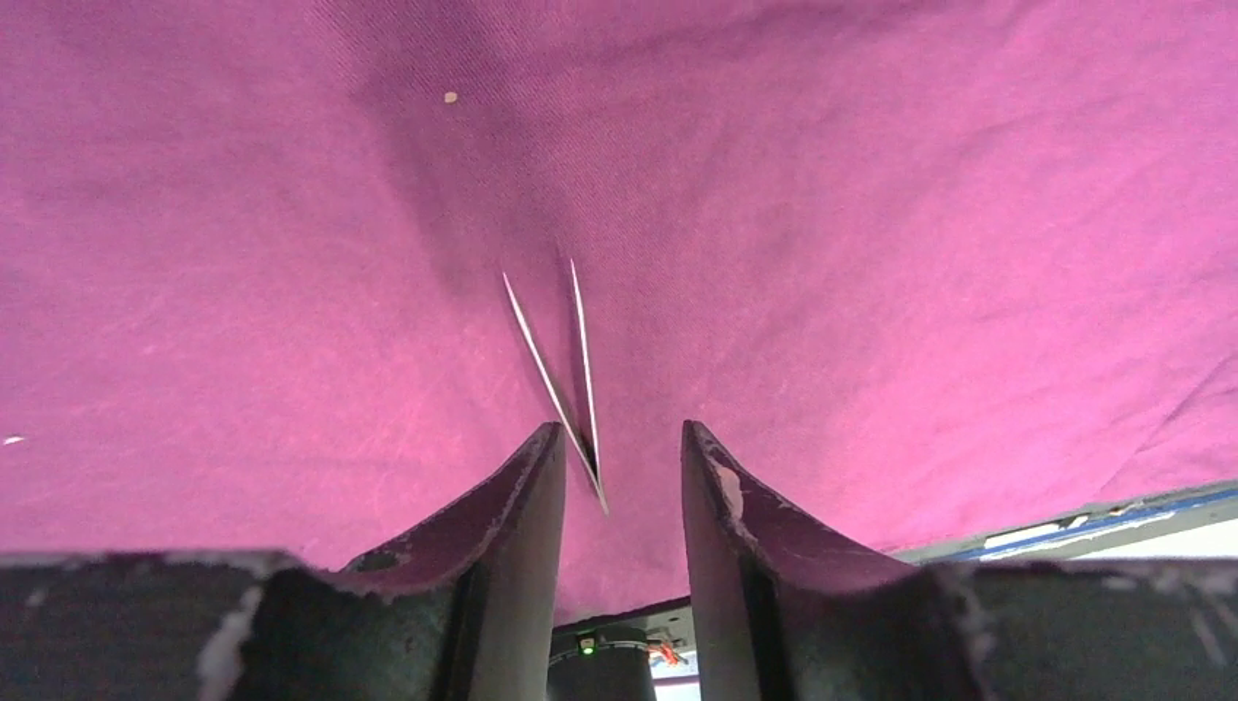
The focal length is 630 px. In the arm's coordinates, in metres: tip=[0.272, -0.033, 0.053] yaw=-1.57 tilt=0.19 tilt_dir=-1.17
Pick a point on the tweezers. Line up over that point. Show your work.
Tweezers: pixel (581, 438)
Where the gripper would land: (594, 310)
Gap right in the image ≈ -0.006 m
Gap up in the image ≈ -0.062 m
Image right, in the arm's axes = (cos(yaw), sin(yaw)) = (cos(-1.57), sin(-1.57)) = (0.001, -1.000)
Image up, in the arm's axes = (-sin(yaw), cos(yaw)) = (1.000, 0.001)
Move = gap right × image right + gap up × image up = -0.006 × (0.001, -1.000) + (-0.062) × (1.000, 0.001) = (-0.062, 0.006) m
New position = tip + move = (0.272, -0.033) + (-0.062, 0.006) = (0.210, -0.027) m
Length of the move = √((-0.062)² + 0.006²) = 0.062 m
Lined up before moving (within 0.02 m)? 0.062 ≥ 0.02, so no
